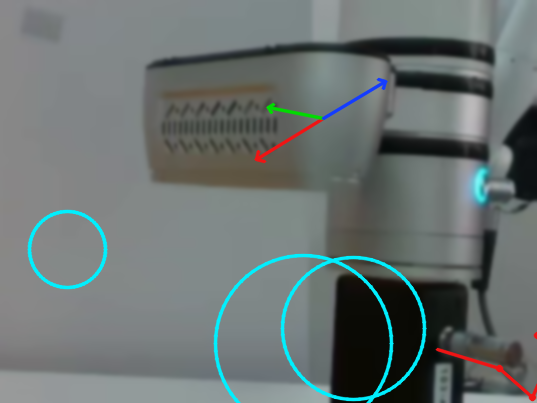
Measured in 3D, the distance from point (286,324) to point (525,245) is 1676 mm.
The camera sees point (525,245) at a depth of 2381 mm.
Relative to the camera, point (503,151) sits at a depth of 1773 mm.
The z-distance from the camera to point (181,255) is 792 mm.
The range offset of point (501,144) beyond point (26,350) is 981 mm.
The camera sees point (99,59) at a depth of 776 mm.
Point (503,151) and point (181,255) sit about 1087 mm from each other.
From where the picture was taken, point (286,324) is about 799 mm away.
